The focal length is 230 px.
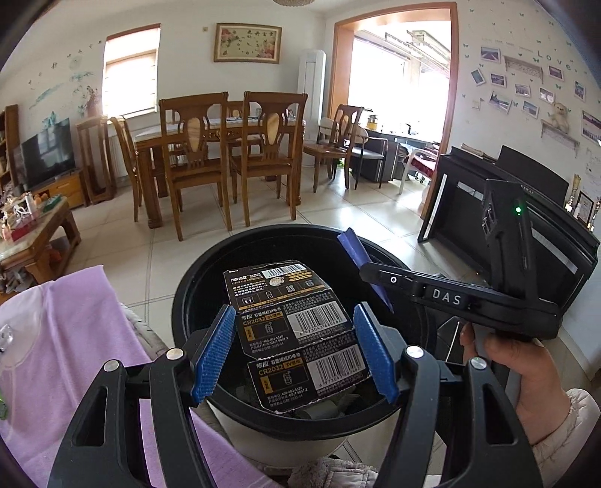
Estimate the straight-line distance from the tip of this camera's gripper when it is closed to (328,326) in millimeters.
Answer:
21

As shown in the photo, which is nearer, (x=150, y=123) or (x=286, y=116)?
(x=286, y=116)

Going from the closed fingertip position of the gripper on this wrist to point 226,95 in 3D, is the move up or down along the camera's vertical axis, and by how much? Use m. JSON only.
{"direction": "up", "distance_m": 0.992}

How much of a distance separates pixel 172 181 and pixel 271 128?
791 mm

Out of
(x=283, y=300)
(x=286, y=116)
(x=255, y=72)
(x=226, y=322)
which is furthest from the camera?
(x=255, y=72)

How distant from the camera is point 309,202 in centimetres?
242.8

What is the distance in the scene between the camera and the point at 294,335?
4.85 inches

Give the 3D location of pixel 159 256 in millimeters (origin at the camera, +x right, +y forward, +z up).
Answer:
(-969, 1458, -38)

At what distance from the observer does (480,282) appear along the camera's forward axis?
4.972 feet

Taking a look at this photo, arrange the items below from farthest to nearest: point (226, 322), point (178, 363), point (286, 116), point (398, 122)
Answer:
1. point (398, 122)
2. point (286, 116)
3. point (226, 322)
4. point (178, 363)

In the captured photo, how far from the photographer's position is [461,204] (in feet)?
5.54

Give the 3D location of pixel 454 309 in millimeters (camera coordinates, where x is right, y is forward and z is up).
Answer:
(104, 124, -38)

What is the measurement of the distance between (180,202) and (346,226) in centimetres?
159.6

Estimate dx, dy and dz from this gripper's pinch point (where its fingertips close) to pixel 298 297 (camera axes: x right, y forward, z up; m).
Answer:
(0.002, 0.013, 0.006)

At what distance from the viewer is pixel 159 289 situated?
1215 millimetres

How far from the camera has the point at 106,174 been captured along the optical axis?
2.17 m

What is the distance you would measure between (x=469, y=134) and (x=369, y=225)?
1.39m

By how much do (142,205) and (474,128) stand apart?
340.1 centimetres

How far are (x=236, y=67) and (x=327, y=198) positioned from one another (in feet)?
8.05

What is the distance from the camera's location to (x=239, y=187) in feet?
7.72

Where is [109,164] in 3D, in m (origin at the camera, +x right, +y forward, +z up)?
(-2.509, 2.212, 1.160)

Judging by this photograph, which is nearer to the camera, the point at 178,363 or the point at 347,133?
the point at 178,363

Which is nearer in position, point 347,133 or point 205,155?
point 205,155

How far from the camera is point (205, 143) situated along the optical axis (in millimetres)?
1363

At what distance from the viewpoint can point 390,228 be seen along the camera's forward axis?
2.15 m

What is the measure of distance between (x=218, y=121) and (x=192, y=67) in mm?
2148

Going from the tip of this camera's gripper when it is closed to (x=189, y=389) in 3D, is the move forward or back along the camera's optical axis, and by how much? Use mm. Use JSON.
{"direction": "back", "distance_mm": 70}
